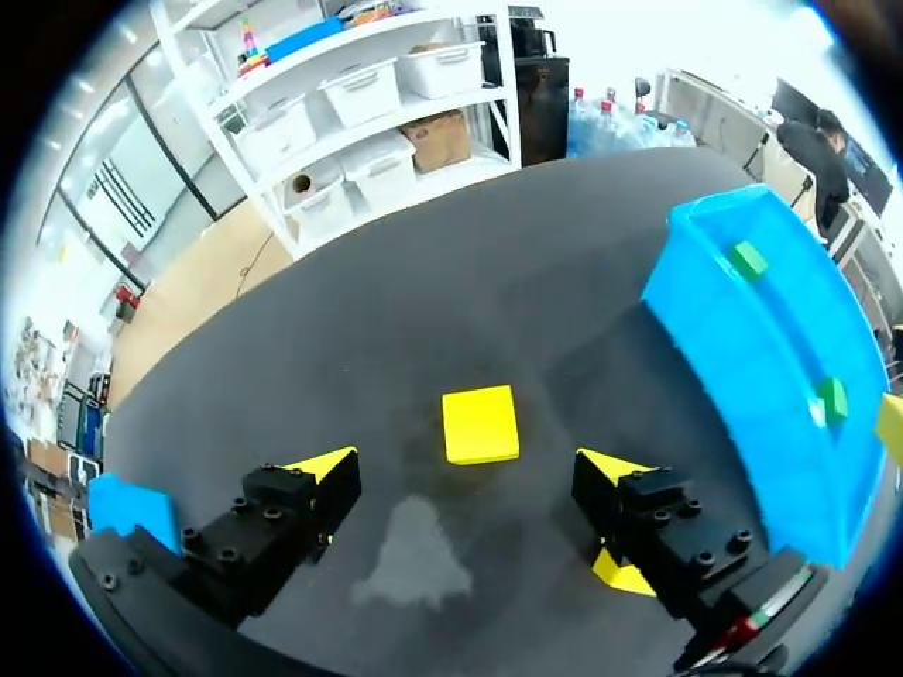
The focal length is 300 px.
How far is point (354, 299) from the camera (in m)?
0.204
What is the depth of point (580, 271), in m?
0.189
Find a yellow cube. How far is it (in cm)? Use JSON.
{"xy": [477, 416], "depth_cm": 12.6}
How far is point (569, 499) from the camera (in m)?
0.128
